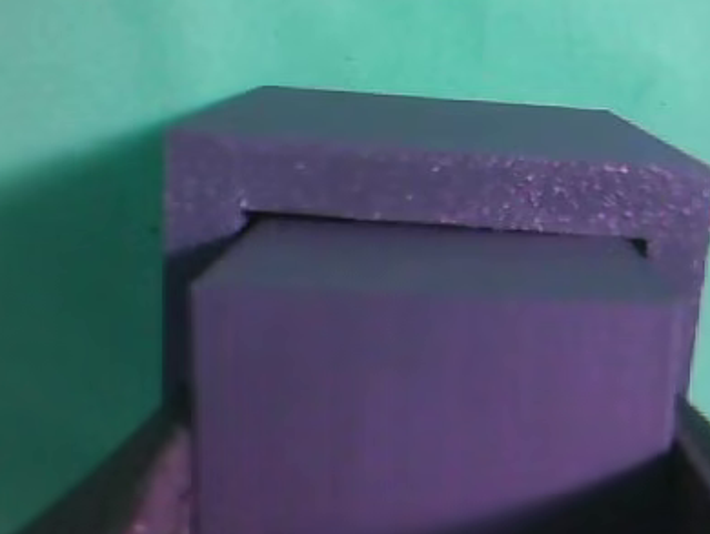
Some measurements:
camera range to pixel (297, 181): 13.1 cm
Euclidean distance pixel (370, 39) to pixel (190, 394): 11.5 cm
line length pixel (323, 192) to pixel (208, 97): 9.0 cm
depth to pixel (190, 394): 11.4 cm
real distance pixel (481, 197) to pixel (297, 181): 2.7 cm
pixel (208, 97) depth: 21.1 cm
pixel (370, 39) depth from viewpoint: 20.3 cm
